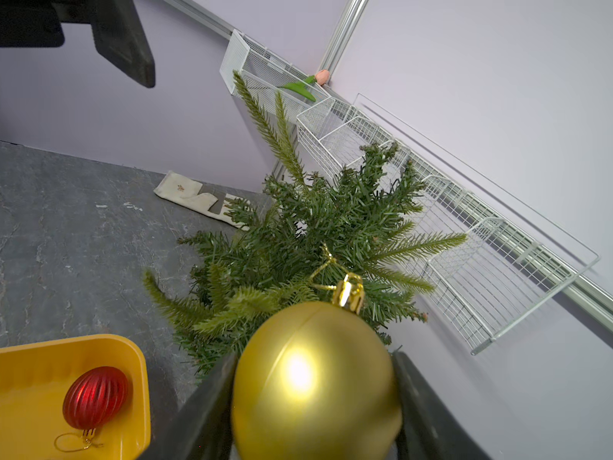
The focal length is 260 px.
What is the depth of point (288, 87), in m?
0.72
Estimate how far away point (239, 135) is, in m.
0.80
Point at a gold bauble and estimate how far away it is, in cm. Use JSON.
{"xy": [317, 400], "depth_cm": 6.5}
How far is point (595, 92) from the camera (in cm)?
33.8
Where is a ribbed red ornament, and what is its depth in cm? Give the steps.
Location: (97, 393)
Endpoints: (77, 379), (113, 415)
Span in pixels = √((113 - 77)² + (415 - 379)²) = 51 px
Physical span ≈ 5.5 cm
Depth = focal length × physical span / span in pixels = 260 × 5.5 / 51 = 28.0 cm
